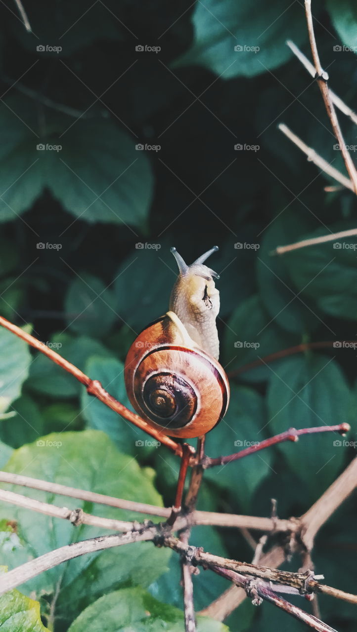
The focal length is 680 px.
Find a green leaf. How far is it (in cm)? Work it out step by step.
Pixel: (309, 408)
Endpoints: (303, 355), (316, 496)
Size in pixels = √((316 - 303)² + (496 - 355)²) = 142 px
True size ≈ 4.1 cm
Depth = focal length × true size / size in pixels = 680 × 4.1 / 142 = 19.6 cm
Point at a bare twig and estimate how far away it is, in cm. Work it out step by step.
Pixel: (273, 441)
Endpoints: (202, 464), (347, 423)
Size in pixels = √((347 - 202)² + (464 - 423)²) = 151 px
True size ≈ 2.9 cm
Depth = focal length × true size / size in pixels = 680 × 2.9 / 151 = 13.1 cm
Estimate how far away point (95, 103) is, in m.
0.228
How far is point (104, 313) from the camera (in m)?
0.230
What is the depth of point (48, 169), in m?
0.217
